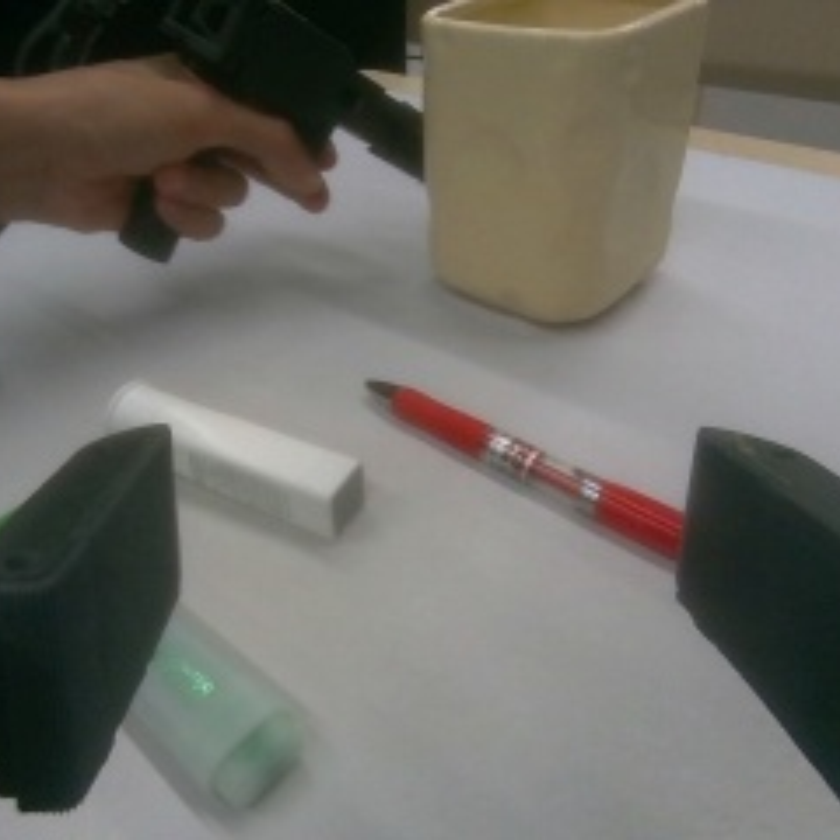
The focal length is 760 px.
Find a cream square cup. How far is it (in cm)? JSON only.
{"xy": [558, 159], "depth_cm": 26.0}
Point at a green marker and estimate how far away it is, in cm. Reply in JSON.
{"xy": [215, 712], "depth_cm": 17.1}
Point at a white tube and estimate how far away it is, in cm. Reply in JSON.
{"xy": [232, 460], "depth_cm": 23.6}
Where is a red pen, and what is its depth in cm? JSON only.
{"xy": [530, 463], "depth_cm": 23.6}
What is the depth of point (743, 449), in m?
0.088
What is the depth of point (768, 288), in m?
0.321
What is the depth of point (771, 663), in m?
0.082
